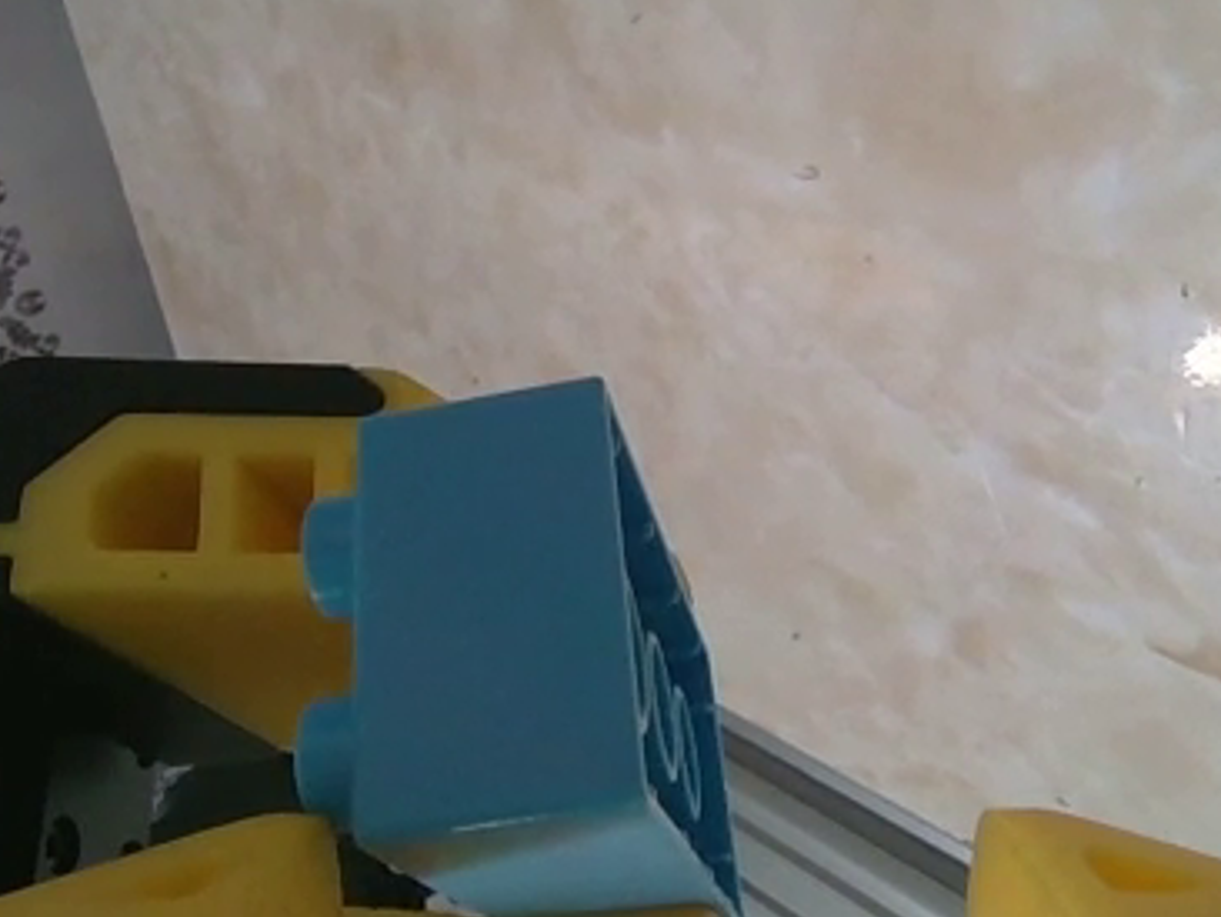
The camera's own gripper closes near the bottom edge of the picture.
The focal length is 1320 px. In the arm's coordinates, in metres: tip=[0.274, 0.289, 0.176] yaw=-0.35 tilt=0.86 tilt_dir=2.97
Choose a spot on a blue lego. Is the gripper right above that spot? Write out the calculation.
Blue lego: at (522, 748)
Spot straight below the gripper: (658, 869)
Offset right in the picture: about -0.004 m
Offset up in the picture: about 0.014 m
Picture right, in the arm's axes = (cos(yaw), sin(yaw)) = (cos(-0.35), sin(-0.35)) = (0.939, -0.343)
Picture up, in the arm's axes = (-sin(yaw), cos(yaw)) = (0.343, 0.939)
Move = offset right * picture right + offset up * picture up = -0.004 * (0.939, -0.343) + 0.014 * (0.343, 0.939) = (0.001, 0.015) m
Target = tip + move = (0.274, 0.289) + (0.001, 0.015) = (0.275, 0.304) m
Distance to move = sqrt(0.001^2 + 0.015^2) = 0.015 m
Lined up (within 0.02 m)? 0.015 < 0.02, so yes
